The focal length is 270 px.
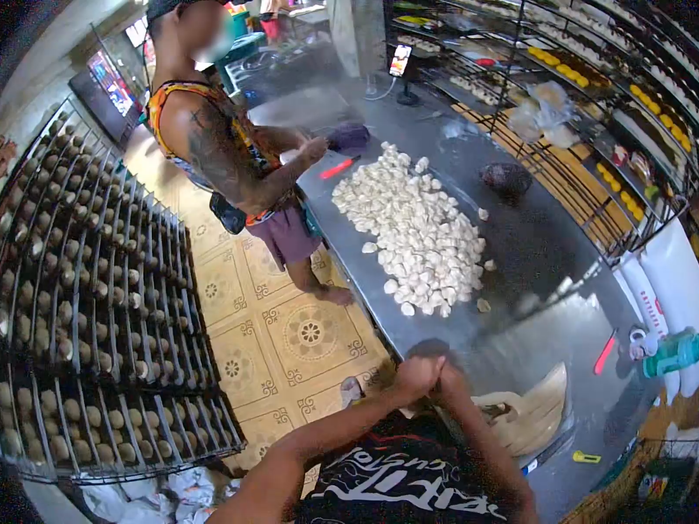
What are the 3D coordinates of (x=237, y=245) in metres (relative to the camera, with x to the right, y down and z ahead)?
(-0.795, -0.114, 1.795)

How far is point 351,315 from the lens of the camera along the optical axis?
4.955 feet

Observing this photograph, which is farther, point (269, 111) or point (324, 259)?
point (324, 259)

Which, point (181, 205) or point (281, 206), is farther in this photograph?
point (181, 205)

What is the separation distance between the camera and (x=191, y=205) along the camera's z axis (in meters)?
2.109

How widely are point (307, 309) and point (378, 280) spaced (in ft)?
2.998

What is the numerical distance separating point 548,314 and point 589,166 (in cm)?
58.2

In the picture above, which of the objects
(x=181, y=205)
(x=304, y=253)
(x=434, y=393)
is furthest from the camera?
(x=181, y=205)

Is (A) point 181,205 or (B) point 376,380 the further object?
(A) point 181,205

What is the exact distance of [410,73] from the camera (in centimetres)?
108.8

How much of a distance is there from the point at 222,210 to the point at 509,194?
95.9cm

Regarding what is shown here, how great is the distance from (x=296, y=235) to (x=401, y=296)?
0.467m

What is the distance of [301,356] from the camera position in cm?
142.1

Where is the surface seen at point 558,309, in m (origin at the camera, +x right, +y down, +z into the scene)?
(0.630, 0.143, 0.623)

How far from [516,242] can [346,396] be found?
43.74 inches

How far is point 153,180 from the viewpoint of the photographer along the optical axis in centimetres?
244.0

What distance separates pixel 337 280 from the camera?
63.14 inches

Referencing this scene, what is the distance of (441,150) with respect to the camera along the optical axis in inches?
36.57

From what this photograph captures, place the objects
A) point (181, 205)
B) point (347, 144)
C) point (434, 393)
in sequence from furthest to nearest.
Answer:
point (181, 205)
point (347, 144)
point (434, 393)

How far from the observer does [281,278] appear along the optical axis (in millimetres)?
1675

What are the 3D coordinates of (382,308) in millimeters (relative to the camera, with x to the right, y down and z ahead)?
(88, 126, 717)

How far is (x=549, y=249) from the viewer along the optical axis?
2.240ft

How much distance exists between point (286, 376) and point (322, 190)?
1.035 m
